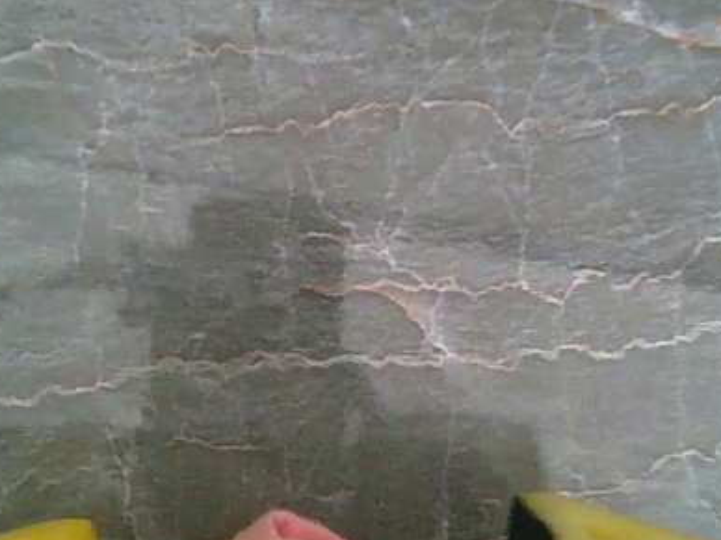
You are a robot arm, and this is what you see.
How far does pixel (432, 169) lie from the point of view of this shot? -> The estimated depth of pixel (432, 169) from the camera is 101 millimetres.
Range to pixel (428, 104)? -> Measured from the camera, pixel (428, 104) is 102 millimetres away.
Measure the straight-line distance from pixel (688, 10) to pixel (454, 117). -> The vector from pixel (688, 10) to pixel (454, 117) has a length of 38 millimetres.
Pixel (649, 28) is how far from the camera? -> The camera is separated from pixel (649, 28) by 107 millimetres.
How far away from the viewer does pixel (688, 10) sit? -> Relative to the camera, pixel (688, 10) sits at a depth of 108 millimetres.
Could you estimate how far pixel (454, 117) is from the camera? -> Pixel (454, 117) lies at roughly 102 millimetres from the camera.
Please report the distance between the lens and pixel (292, 6). -> Seen from the camera, pixel (292, 6) lies at a depth of 98 millimetres.
